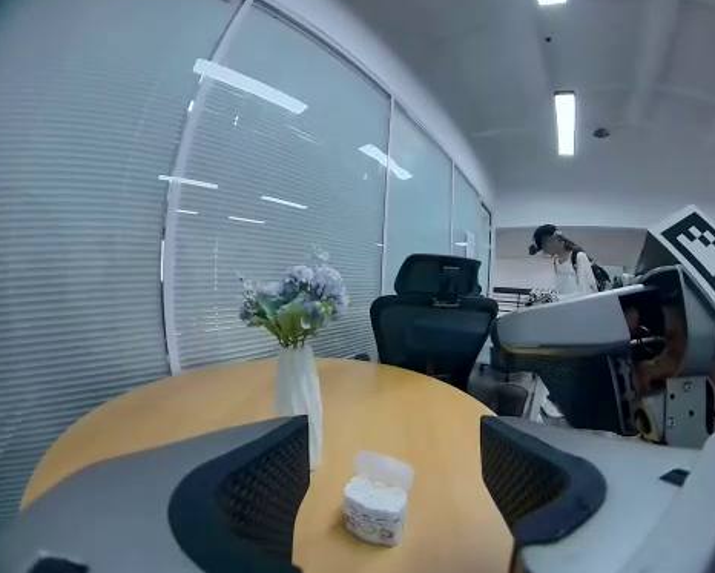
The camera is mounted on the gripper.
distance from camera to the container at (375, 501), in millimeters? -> 195 mm.
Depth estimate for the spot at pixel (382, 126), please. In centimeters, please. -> 144.0 cm.
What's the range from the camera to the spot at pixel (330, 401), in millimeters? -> 572 mm.
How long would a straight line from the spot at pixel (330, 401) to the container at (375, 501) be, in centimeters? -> 39.3 cm.
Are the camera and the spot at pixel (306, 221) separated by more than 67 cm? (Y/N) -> Y.
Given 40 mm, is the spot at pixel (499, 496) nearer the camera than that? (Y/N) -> N.
